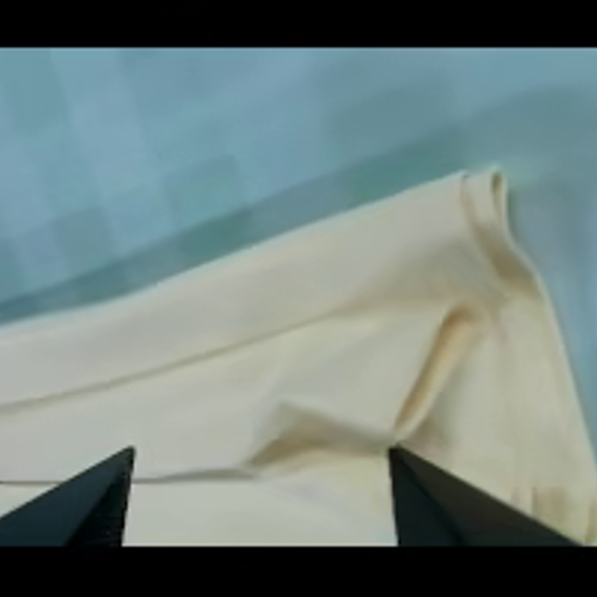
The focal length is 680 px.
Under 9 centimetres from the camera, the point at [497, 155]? no
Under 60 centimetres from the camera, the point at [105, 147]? yes
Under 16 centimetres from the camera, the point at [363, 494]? no
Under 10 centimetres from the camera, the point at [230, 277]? no
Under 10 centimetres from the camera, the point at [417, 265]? no
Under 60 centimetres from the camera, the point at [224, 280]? yes
